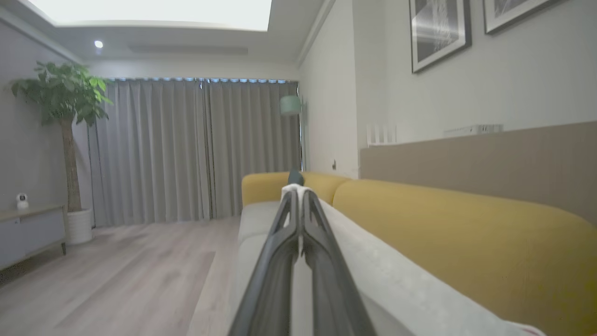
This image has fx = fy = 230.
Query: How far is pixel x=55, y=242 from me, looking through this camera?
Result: 2.02m
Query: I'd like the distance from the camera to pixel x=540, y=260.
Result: 0.45m
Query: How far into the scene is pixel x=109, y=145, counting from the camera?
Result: 3.13m
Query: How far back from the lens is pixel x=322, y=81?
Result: 2.51m
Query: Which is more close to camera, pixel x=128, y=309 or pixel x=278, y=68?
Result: Pixel x=128, y=309
